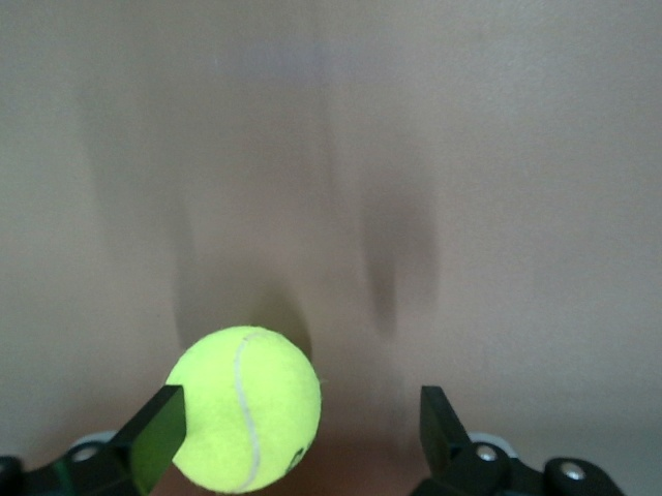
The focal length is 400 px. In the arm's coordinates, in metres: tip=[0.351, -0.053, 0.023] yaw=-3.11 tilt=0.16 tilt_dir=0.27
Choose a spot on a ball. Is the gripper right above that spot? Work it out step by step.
Ball: at (248, 408)
Going straight down, the gripper lands at: (307, 395)
Error right in the image: about -0.016 m
Error up in the image: about 0.007 m, after correcting for the viewing angle (in raw pixels, the point is below the landing spot)
Image right, in the arm's axes = (cos(yaw), sin(yaw)) = (cos(-3.11), sin(-3.11)) = (-1.000, -0.032)
Image up, in the arm's axes = (-sin(yaw), cos(yaw)) = (0.032, -1.000)
Move = error right * image right + error up * image up = -0.016 * (-1.000, -0.032) + 0.007 * (0.032, -1.000) = (0.016, -0.006) m
Target = tip + move = (0.351, -0.053) + (0.016, -0.006) = (0.367, -0.059) m
Distance to move = sqrt(0.016^2 + (-0.006)^2) = 0.017 m
Lined up (within 0.02 m)? 0.017 < 0.02, so yes
